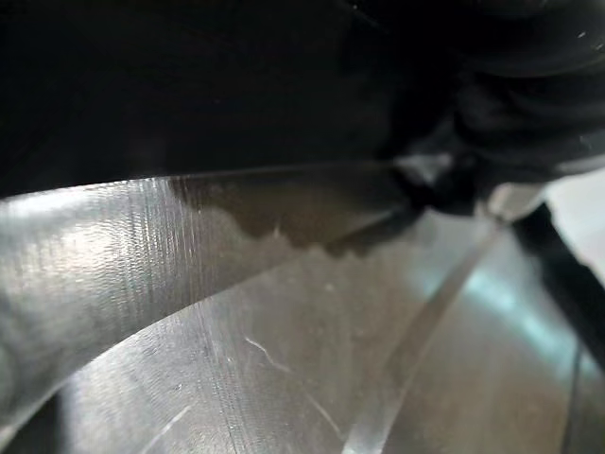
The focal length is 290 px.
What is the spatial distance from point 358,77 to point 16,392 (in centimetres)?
8.0

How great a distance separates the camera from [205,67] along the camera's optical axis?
0.048 meters

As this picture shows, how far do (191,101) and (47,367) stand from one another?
0.046 meters

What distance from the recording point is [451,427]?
9.3 centimetres

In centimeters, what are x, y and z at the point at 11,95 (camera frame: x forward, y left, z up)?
(3.6, 3.9, 1.8)

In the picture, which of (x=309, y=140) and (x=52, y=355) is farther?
(x=309, y=140)

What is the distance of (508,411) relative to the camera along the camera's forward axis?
0.112 m

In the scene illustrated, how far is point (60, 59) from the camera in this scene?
3.7 cm

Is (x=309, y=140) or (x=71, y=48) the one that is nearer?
(x=71, y=48)

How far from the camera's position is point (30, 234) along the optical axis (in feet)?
0.138

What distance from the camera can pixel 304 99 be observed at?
0.203 feet

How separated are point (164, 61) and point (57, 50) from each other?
0.013 metres

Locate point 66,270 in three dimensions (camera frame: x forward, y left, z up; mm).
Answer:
(44, 38, -5)

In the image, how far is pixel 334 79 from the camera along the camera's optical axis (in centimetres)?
6.2

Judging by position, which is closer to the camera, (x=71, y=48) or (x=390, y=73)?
(x=71, y=48)

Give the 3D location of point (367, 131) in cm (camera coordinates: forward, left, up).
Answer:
(8.1, -1.6, 3.0)

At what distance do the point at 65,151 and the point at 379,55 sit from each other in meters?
0.061

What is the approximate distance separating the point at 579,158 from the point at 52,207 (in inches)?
4.15

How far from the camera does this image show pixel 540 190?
0.090 meters

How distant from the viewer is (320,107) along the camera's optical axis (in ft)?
0.215
